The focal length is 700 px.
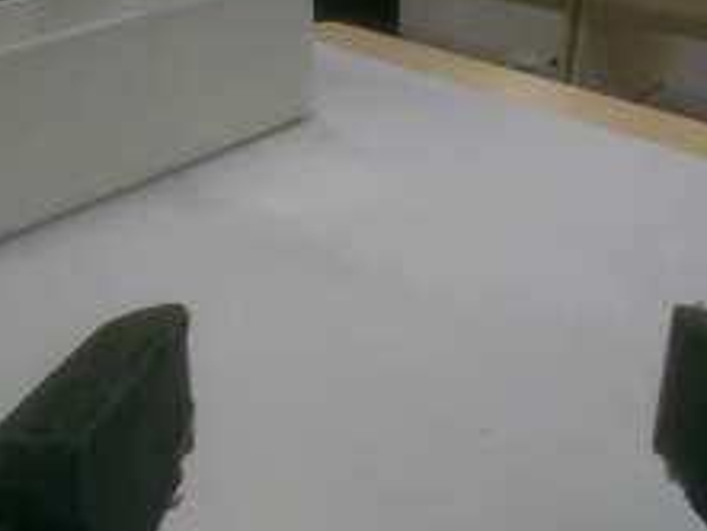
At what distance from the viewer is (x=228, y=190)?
15.61 inches

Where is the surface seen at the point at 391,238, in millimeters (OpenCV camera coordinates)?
(20, -13, 353)

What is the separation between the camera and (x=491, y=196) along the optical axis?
381mm

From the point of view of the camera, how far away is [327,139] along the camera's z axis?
44.3 cm

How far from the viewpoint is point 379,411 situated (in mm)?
259

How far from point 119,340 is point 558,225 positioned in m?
0.302

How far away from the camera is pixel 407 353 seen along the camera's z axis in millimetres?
284

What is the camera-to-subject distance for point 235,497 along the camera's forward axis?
231 millimetres

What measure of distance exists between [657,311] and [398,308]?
0.368 ft

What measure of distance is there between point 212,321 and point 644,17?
166.9 cm

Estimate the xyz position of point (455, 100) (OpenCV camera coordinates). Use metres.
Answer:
(0.071, -0.113, 0.483)

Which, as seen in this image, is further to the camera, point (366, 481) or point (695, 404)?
point (366, 481)

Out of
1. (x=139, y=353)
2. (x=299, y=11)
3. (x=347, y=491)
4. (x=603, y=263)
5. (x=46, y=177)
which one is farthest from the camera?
(x=299, y=11)

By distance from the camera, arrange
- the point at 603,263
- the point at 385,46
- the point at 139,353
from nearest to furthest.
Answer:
the point at 139,353 < the point at 603,263 < the point at 385,46

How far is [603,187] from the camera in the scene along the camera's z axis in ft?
1.259

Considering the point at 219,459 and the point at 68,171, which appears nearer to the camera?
the point at 219,459

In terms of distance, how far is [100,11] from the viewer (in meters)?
0.449

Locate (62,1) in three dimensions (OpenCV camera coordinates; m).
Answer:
(-0.177, -0.161, 0.433)

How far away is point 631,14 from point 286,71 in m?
1.510

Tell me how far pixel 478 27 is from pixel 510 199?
5.227ft

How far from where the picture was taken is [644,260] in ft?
1.076

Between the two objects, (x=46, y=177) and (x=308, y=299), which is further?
(x=46, y=177)

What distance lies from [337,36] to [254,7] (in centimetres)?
31.8
